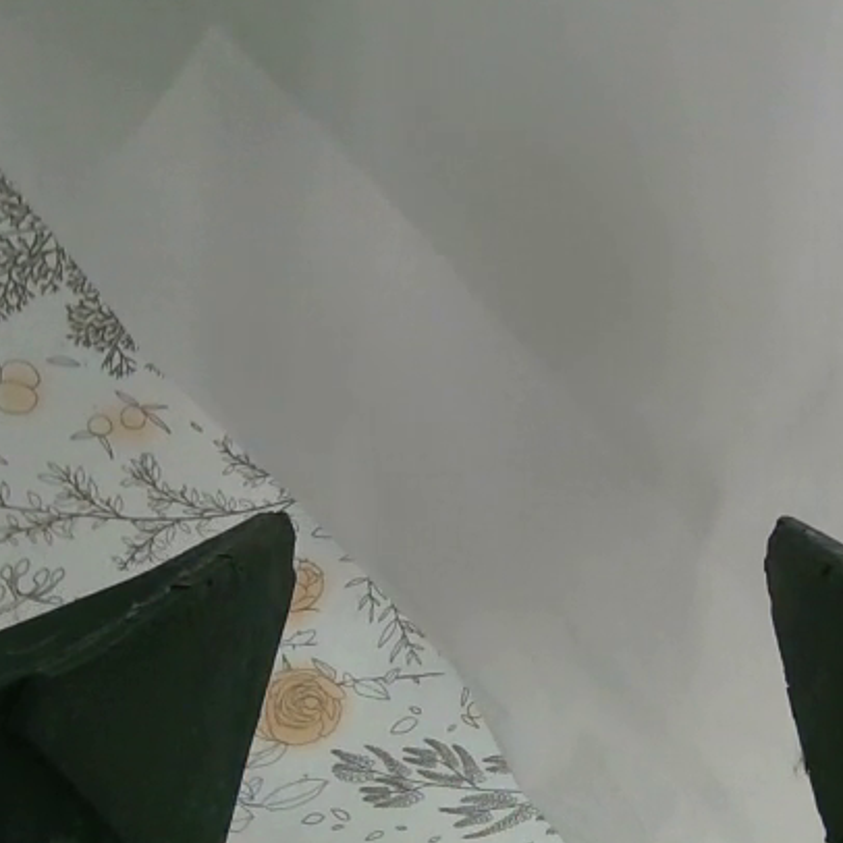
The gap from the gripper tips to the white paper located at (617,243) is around 5 inches.
